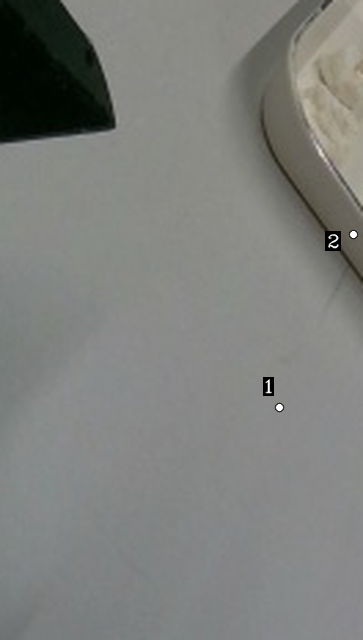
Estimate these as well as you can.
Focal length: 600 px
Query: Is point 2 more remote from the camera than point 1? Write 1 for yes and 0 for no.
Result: 1
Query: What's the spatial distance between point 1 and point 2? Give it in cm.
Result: 6.5 cm
